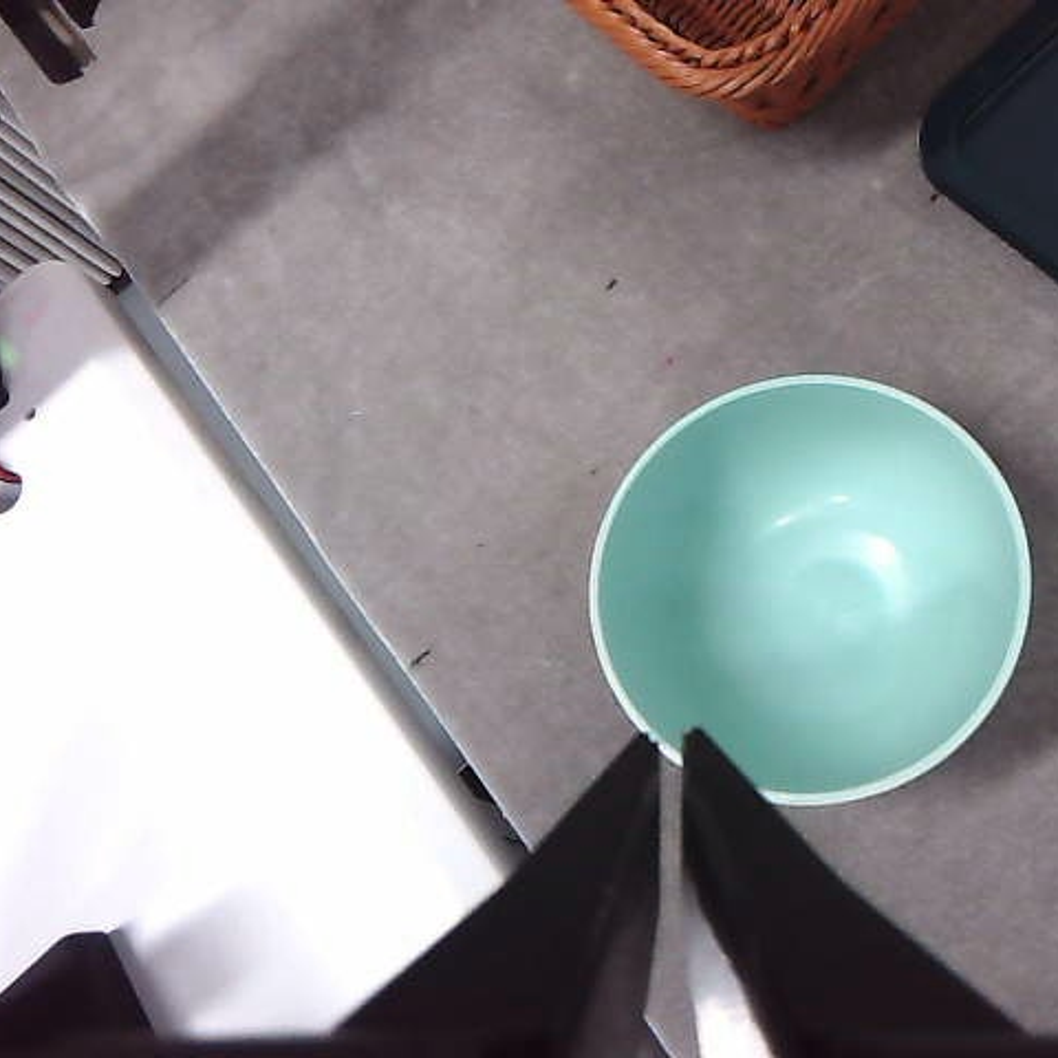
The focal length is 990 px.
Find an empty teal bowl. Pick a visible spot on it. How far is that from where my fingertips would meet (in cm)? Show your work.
Where the fingertips would meet: pixel (673, 764), depth ~ 12.3 cm
Empty teal bowl: pixel (810, 583), depth ~ 32.5 cm
Ahead = object depth - fingertip depth = 32.5 - 12.3 = 20.2 cm
Right of the fingertips ~ 4.6 cm
Down from the fingertips ~ -1.1 cm
Total distance = sqrt(ahead**2 + right**2 + down**2) = sqrt(20.2**2 + 4.6**2 + (-1.1)**2) = 20.7 cm
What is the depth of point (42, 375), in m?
0.456
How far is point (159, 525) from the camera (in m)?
0.409
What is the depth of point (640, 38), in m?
0.333
